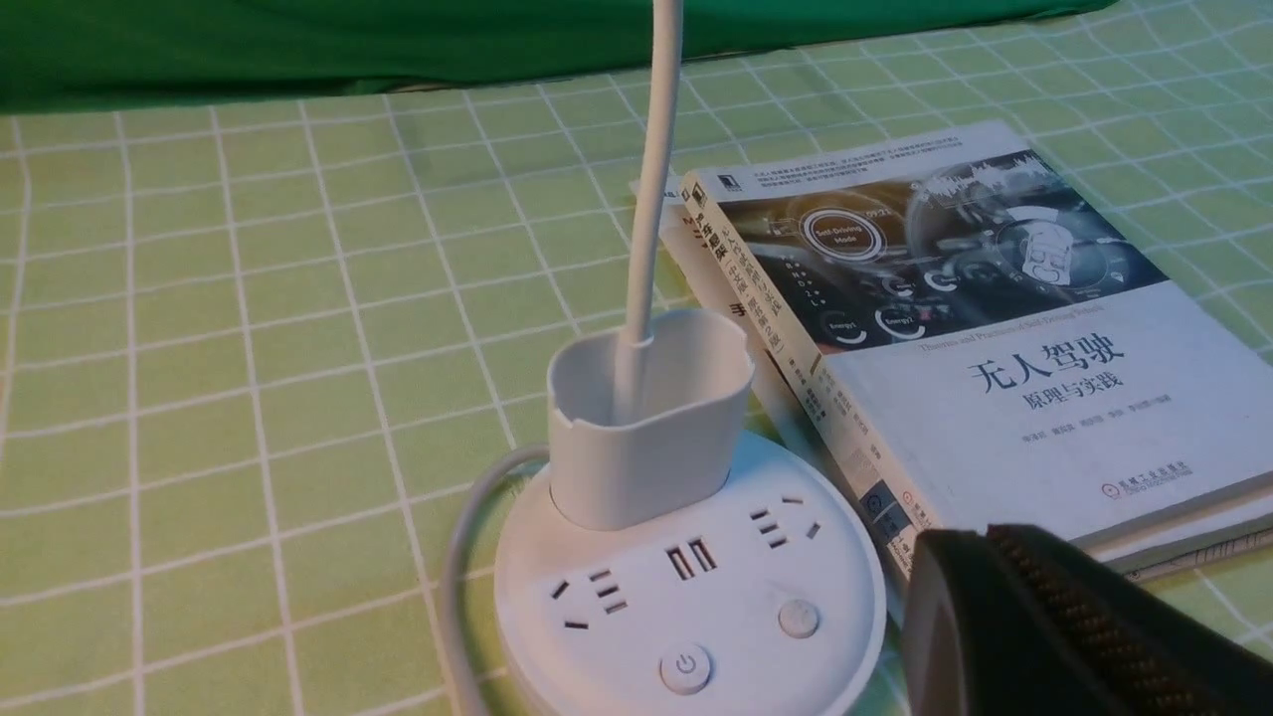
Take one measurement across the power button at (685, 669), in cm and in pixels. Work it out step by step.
Actual size ≈ 1.5 cm
Edge pixels: (660, 669), (710, 669)
Size in pixels = 710 − 660 = 50 px
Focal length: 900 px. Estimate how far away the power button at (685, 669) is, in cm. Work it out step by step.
Distance = focal length × actual size ÷ size in pixels = 900 × 1.5 ÷ 50 = 27.0 cm
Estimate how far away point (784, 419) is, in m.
0.39
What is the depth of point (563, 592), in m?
0.29
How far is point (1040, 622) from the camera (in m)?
0.10
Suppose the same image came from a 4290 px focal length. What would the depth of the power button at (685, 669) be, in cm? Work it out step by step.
Distance = focal length × actual size ÷ size in pixels = 4290 × 1.5 ÷ 50 = 128.7 cm
